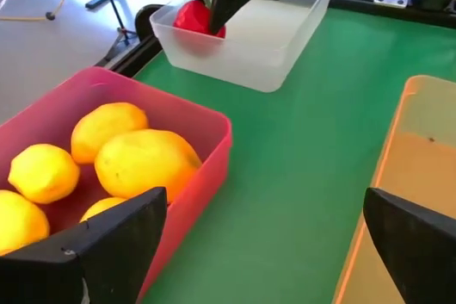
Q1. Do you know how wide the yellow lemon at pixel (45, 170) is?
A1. approximately 0.054 m

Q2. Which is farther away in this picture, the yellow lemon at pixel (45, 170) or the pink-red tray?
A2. the pink-red tray

